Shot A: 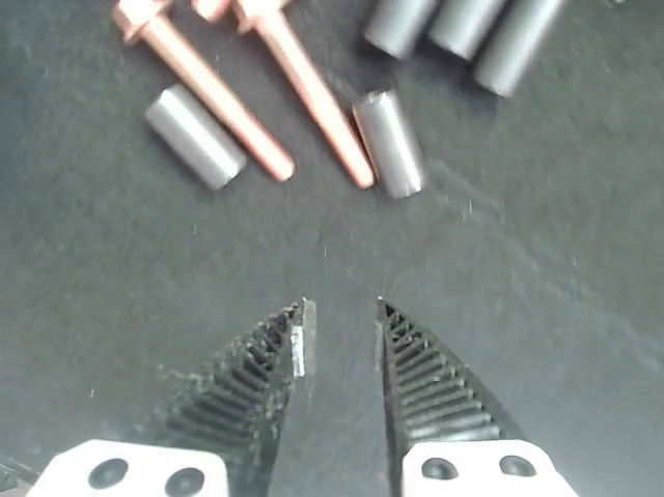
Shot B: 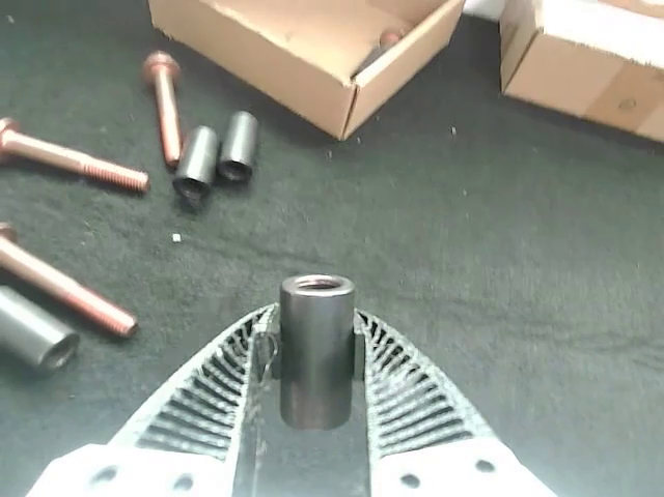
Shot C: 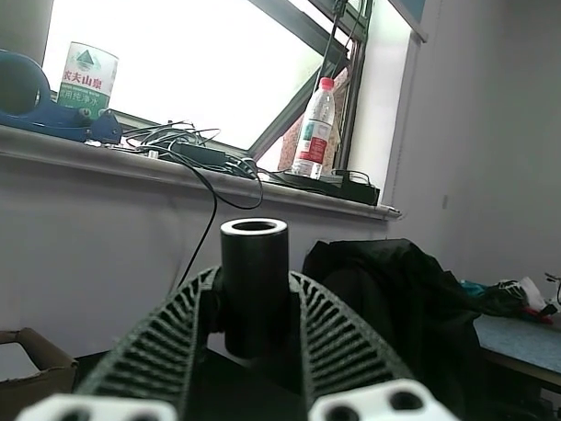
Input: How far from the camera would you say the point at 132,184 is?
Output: 58.6 cm
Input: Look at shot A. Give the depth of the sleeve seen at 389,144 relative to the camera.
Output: 16.9 cm
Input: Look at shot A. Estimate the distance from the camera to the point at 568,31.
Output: 16.0 cm
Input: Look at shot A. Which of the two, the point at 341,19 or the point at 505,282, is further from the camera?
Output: the point at 505,282
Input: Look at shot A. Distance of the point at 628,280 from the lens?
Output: 20.0 cm
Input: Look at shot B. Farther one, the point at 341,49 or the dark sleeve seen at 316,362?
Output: the point at 341,49
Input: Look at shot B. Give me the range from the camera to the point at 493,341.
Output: 22.6 cm
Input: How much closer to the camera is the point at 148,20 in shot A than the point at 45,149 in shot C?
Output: 33.6 cm
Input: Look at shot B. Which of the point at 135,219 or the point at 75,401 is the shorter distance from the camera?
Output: the point at 75,401
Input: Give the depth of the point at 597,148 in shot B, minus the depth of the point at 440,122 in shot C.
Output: -116.1 cm
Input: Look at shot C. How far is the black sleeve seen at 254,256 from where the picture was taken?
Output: 11.5 cm
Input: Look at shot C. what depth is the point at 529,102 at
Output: 183.5 cm
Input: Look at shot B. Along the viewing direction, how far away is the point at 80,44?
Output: 28.7 cm
